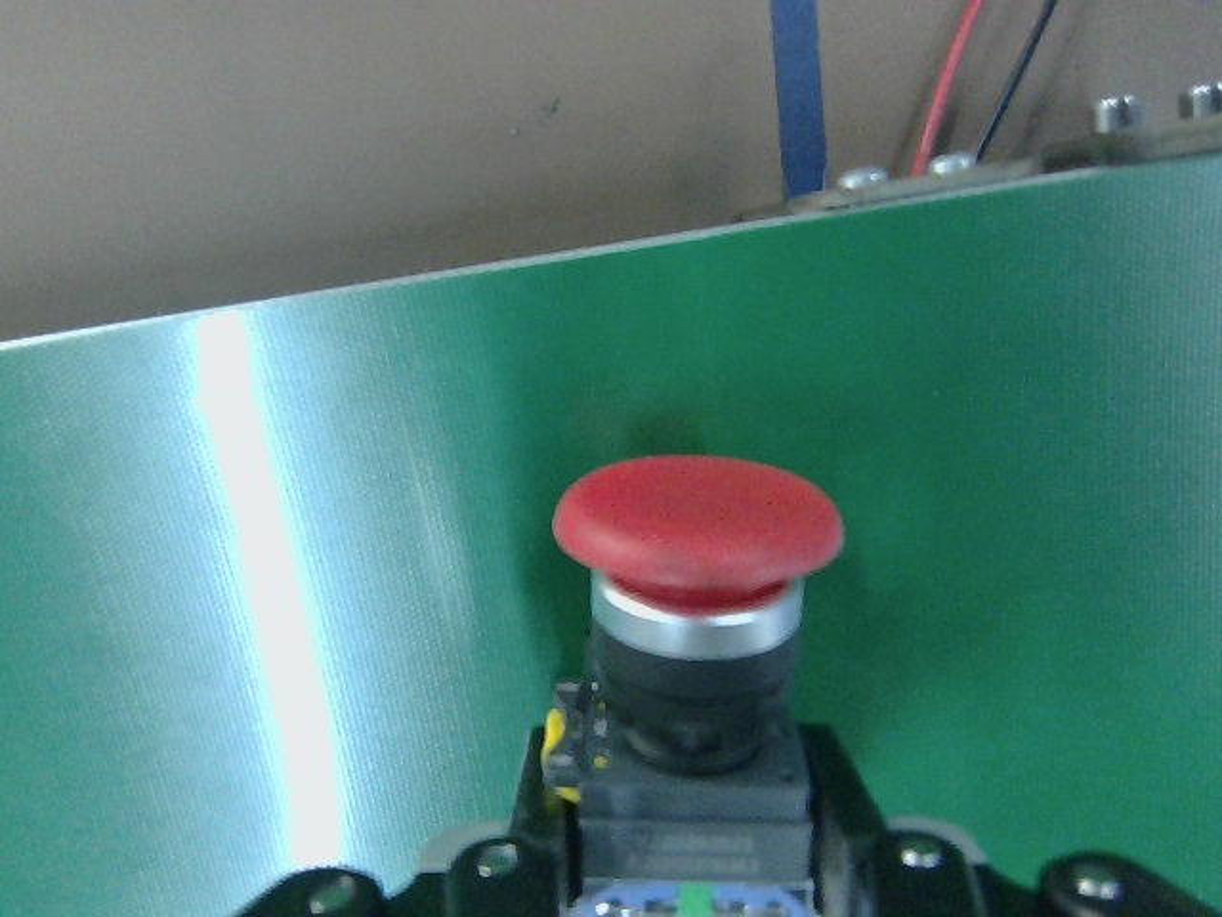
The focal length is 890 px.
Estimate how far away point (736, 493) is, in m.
0.133
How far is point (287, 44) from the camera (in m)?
0.198
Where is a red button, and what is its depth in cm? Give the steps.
Location: (697, 533)
Edges: (556, 534), (842, 534)
Size in the image = 842 - 556 = 286 px
Physical size ≈ 4.2 cm
Depth = focal length × physical size / size in the image = 890 × 4.2 / 286 = 13.1 cm
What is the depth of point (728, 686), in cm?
12.5
